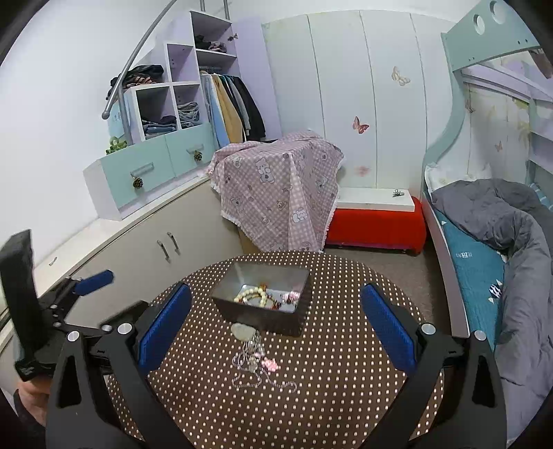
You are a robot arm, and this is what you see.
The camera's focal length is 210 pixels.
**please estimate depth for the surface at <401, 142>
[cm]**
It's 126.9 centimetres away.

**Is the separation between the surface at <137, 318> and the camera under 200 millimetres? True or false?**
True

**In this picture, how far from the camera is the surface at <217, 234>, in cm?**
The camera is 119.0 centimetres from the surface at <217, 234>.

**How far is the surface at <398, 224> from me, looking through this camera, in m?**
I'd estimate 1.243 metres.

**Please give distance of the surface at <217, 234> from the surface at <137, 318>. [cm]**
Around 107.3 centimetres, point to point.

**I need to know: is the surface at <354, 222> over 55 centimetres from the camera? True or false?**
True

